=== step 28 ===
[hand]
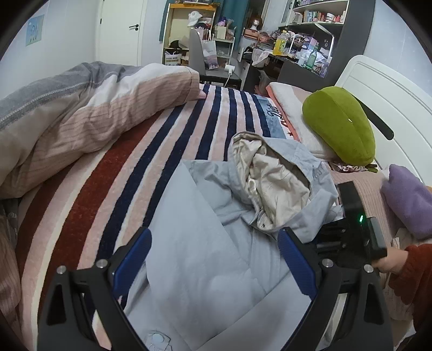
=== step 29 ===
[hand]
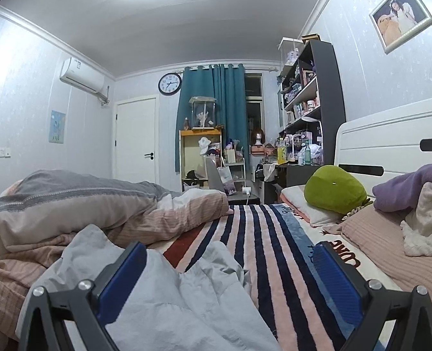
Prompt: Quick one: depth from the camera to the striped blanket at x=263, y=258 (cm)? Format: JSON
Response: {"result_cm": 54.9}

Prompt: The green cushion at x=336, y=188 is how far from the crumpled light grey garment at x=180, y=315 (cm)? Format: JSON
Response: {"result_cm": 86.9}

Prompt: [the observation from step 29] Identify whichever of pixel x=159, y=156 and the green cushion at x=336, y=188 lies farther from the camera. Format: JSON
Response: {"result": "pixel x=159, y=156"}

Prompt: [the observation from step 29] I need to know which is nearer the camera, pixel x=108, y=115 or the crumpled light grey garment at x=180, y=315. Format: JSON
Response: {"result": "crumpled light grey garment at x=180, y=315"}

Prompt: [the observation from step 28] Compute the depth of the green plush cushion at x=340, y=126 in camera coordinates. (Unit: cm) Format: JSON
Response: {"result_cm": 43.0}

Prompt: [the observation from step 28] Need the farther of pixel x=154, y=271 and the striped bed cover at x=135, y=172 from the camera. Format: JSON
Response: {"result": "striped bed cover at x=135, y=172"}

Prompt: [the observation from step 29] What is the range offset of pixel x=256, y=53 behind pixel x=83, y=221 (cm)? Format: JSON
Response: {"result_cm": 233.6}

